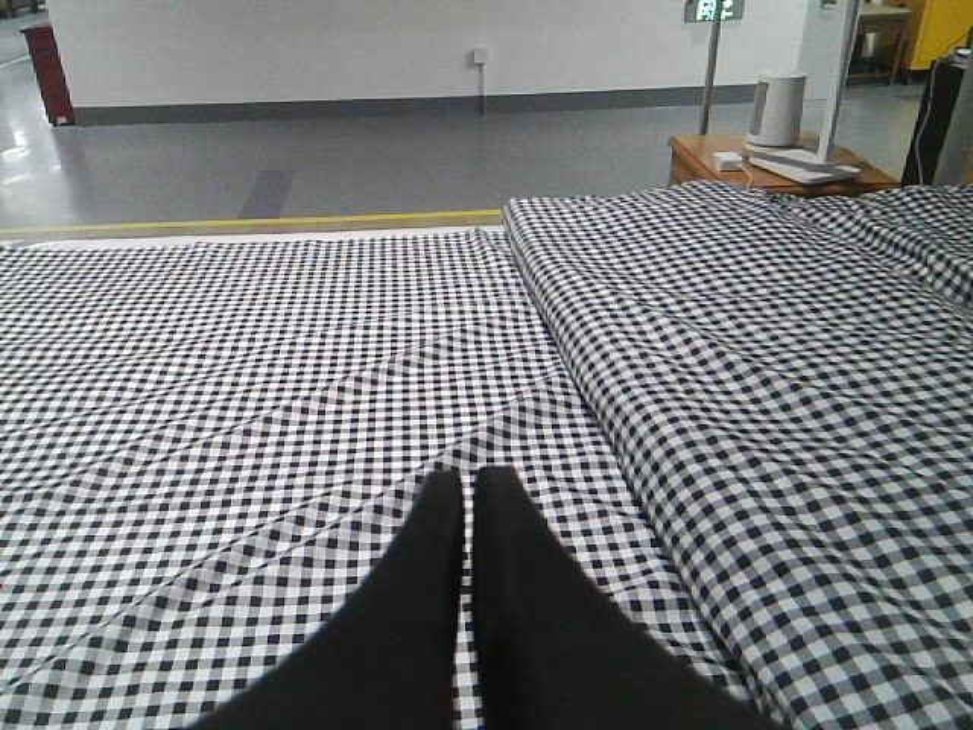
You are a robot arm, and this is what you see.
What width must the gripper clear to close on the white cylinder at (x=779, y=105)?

0.12 m

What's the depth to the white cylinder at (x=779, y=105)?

1.90 m

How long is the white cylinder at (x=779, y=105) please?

0.18 m

